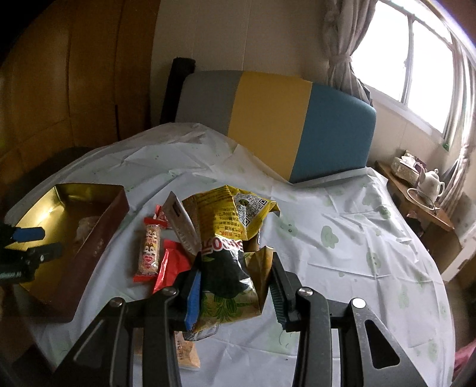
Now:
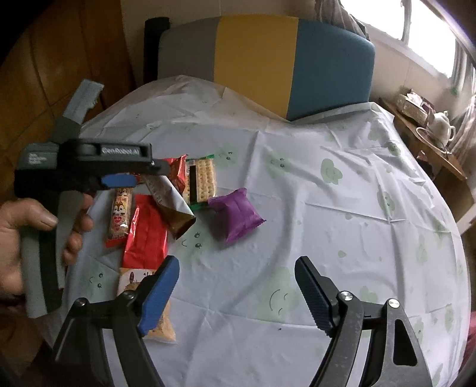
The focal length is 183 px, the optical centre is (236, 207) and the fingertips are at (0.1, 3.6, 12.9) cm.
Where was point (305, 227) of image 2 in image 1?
[306, 282]
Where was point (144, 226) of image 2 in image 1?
[173, 270]
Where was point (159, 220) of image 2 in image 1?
[188, 266]
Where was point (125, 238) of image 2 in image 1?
[155, 277]
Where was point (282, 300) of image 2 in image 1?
[288, 337]
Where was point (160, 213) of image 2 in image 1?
[189, 260]
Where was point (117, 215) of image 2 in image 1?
[148, 255]
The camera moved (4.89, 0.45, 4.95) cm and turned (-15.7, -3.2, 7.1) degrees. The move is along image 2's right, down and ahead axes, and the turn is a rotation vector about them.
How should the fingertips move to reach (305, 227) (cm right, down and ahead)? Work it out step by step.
Match in image 1: (306, 282)
Lens distortion: too large to triangulate
Depth ≈ 22.9 cm
Right of the camera ≈ 9.1 cm
Down from the camera ≈ 2.7 cm
Offset = (right, down, depth) - fingertips = (9.1, 2.7, 22.9) - (0.1, 3.6, 12.9) = (9.0, -0.9, 10.0) cm
Would the fingertips close on that exact spot? no
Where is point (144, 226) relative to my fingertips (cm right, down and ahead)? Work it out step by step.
Match in image 1: (173, 270)
Lens distortion: too large to triangulate
Depth ≈ 21.1 cm
Right of the camera ≈ -11.7 cm
Down from the camera ≈ 2.4 cm
Offset = (right, down, depth) - fingertips = (-11.7, 2.4, 21.1) - (0.1, 3.6, 12.9) = (-11.8, -1.2, 8.2) cm
Would the fingertips close on that exact spot? no
